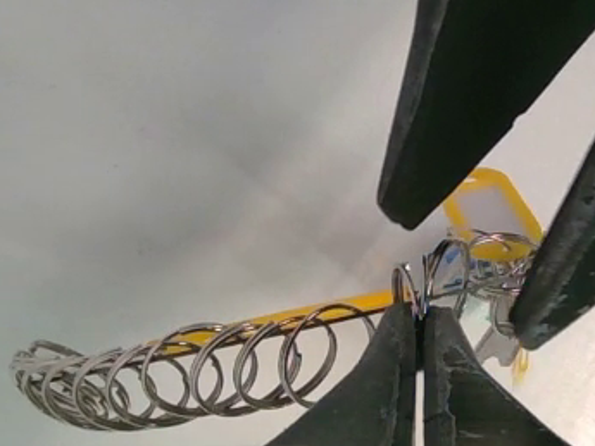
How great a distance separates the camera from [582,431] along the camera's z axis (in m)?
0.270

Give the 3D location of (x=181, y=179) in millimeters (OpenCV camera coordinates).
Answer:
(-41, -16, 286)

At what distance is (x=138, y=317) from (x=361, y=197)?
9.1 cm

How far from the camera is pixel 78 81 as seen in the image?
0.959ft

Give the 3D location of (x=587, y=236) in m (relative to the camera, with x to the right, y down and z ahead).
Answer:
(0.047, 0.002, 0.114)

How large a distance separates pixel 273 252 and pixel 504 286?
12.1cm

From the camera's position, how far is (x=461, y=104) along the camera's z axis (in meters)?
0.143

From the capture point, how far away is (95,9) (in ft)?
0.975

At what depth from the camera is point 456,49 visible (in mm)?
134

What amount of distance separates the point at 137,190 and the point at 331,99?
8.0cm

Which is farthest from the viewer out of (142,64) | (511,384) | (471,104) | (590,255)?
(142,64)

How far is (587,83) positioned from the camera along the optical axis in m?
0.294

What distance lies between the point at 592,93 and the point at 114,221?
7.62 inches

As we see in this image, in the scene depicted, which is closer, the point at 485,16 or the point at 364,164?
the point at 485,16

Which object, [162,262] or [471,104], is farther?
[162,262]

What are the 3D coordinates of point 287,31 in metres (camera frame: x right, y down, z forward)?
(-0.003, -0.075, 0.297)

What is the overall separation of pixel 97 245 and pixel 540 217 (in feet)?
0.547

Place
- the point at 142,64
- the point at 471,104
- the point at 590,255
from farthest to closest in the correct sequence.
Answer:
the point at 142,64 > the point at 471,104 > the point at 590,255

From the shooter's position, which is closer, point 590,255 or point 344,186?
point 590,255

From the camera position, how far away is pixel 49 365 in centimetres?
26.4

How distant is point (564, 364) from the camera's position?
275mm

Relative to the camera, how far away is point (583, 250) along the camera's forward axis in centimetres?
11.6
